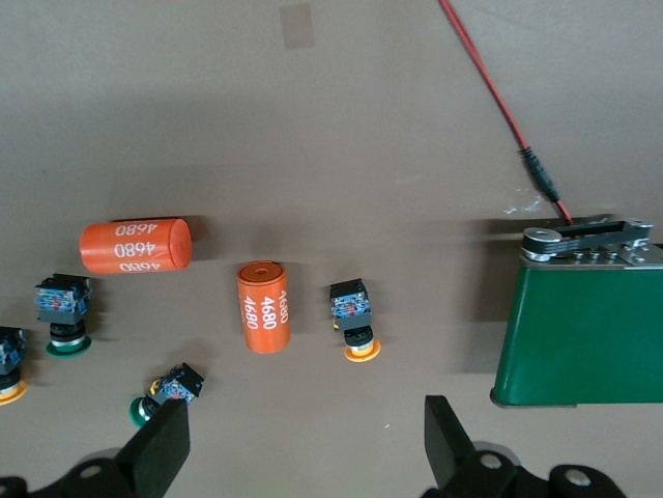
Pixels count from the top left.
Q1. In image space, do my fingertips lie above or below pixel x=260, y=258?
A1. below

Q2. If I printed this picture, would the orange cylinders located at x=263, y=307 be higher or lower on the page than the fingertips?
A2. higher

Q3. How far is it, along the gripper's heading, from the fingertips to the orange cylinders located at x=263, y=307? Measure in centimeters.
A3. approximately 20.2 cm

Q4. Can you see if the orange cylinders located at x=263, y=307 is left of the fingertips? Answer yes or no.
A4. yes

